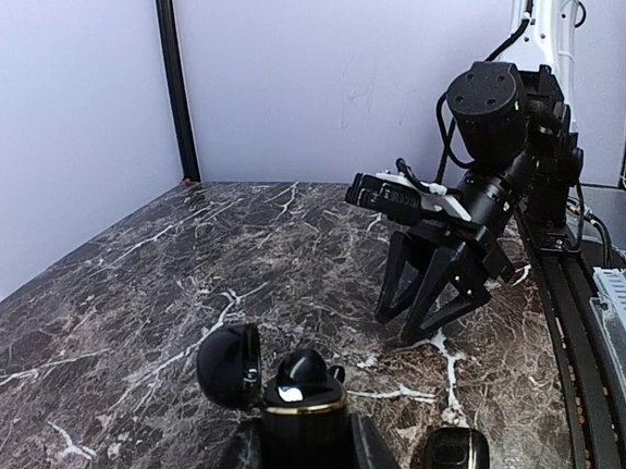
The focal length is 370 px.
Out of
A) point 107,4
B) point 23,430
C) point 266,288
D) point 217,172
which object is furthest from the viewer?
point 217,172

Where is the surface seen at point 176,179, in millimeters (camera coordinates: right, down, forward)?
(-336, -138, 876)

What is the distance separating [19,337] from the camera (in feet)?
1.141

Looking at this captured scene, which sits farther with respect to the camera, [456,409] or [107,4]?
[107,4]

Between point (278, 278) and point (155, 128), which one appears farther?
point (155, 128)

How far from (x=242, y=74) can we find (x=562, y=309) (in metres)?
0.747

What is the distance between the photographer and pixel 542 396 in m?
0.239

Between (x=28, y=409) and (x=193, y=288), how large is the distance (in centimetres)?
23.8

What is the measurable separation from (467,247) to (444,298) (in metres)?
0.128

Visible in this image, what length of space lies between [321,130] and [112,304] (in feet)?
1.783

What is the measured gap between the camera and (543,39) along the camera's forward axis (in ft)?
0.961

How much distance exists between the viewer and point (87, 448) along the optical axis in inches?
8.83

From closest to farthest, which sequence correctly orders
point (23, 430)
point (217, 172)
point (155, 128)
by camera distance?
1. point (23, 430)
2. point (155, 128)
3. point (217, 172)

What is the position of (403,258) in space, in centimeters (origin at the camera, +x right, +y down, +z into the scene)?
(7.8, 2.1, 31.6)

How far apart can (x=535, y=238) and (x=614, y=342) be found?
0.664ft

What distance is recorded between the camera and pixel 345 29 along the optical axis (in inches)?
26.01

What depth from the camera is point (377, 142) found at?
74.4 centimetres

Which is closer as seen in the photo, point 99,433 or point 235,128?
point 99,433

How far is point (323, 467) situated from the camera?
0.073m

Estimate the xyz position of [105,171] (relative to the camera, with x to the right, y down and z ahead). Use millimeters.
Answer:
(-411, -127, 655)

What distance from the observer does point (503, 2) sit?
538mm

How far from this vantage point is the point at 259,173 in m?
0.869

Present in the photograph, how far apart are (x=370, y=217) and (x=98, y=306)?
16.14 inches
